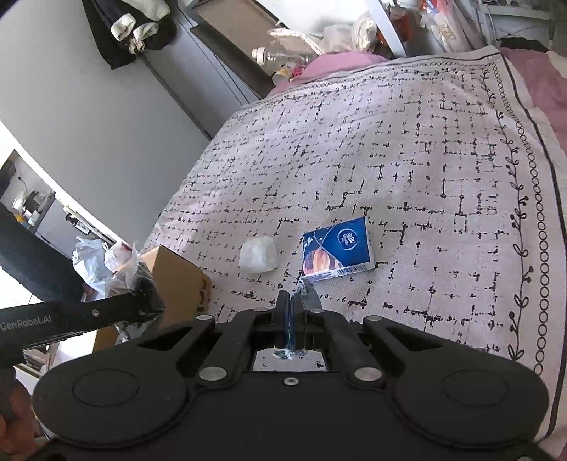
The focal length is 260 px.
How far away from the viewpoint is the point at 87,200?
1.11 m

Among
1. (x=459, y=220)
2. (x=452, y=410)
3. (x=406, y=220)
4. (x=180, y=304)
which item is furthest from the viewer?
(x=180, y=304)

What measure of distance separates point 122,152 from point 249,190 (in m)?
1.26

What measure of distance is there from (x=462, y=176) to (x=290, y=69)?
2.597 ft

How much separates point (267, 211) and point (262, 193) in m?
0.05

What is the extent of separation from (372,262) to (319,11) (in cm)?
108.5

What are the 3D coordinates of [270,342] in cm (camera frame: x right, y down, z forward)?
(-0.8, 4.1, 9.4)

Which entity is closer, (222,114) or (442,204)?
(442,204)

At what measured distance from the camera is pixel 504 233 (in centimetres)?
19.0

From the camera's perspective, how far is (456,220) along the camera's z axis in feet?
0.74

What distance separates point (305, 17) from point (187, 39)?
2.216 feet

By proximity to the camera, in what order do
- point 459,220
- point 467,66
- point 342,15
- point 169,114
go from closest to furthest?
point 459,220 → point 467,66 → point 342,15 → point 169,114

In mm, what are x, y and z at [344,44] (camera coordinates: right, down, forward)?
(164, -576, 647)

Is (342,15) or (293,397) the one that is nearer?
(293,397)

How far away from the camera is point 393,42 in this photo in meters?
0.57

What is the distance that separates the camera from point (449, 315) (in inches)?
7.29

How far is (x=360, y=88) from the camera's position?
1.509 feet

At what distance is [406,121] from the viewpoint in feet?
1.10

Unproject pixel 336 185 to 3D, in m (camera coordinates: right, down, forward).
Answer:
(0.059, -0.061, 0.334)

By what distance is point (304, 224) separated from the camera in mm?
325

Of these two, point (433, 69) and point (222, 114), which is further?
point (222, 114)

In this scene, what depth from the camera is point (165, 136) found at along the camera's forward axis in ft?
4.85

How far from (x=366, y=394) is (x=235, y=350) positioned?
0.04 metres
